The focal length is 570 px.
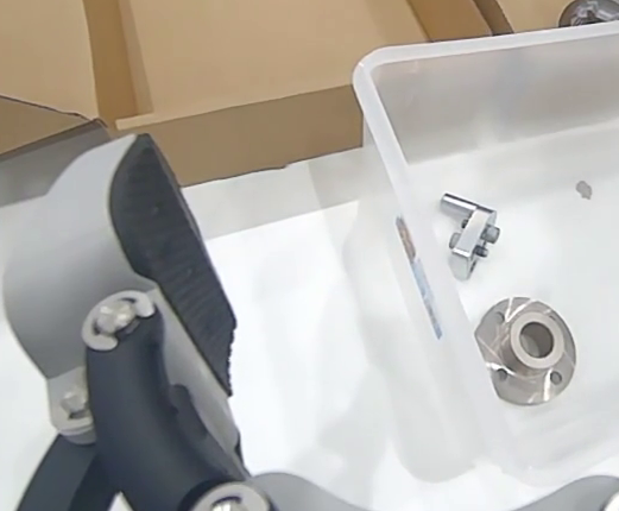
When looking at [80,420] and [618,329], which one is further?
[618,329]

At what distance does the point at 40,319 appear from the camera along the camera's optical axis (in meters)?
0.10

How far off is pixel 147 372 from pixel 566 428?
0.27 meters

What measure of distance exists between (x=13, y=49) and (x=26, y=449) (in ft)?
0.64

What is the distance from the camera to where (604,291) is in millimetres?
327

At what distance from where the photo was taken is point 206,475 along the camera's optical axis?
80 millimetres

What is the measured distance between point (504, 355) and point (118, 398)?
24.7cm

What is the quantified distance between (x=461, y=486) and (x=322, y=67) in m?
0.27

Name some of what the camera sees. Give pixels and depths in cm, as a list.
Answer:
- bracket (472, 234): 32.4 cm

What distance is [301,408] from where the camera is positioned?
304 mm

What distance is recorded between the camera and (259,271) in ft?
1.08

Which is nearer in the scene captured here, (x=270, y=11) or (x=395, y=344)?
(x=395, y=344)

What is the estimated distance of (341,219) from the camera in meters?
0.34

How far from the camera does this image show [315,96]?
30.3 centimetres

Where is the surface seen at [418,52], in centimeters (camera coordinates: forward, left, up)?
(27.9, -5.5, 10.4)

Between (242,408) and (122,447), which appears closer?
(122,447)

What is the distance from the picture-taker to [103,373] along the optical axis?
0.290ft

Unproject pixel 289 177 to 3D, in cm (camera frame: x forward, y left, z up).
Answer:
(35.4, 1.2, 4.7)
